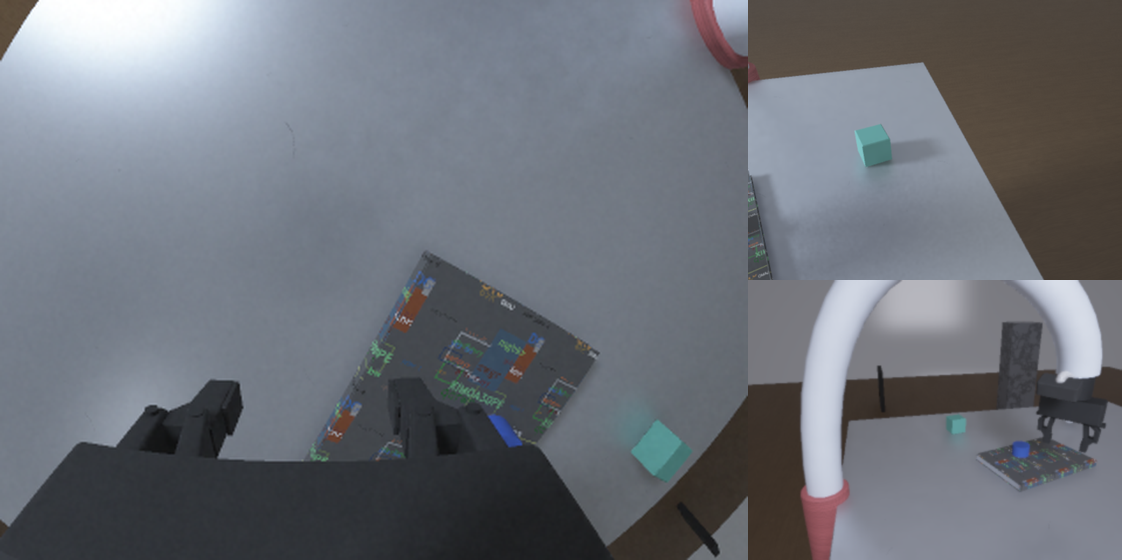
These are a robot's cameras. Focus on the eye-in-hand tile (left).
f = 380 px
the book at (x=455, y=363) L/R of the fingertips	right
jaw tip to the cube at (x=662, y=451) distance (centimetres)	36.4
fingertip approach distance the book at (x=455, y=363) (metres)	0.094
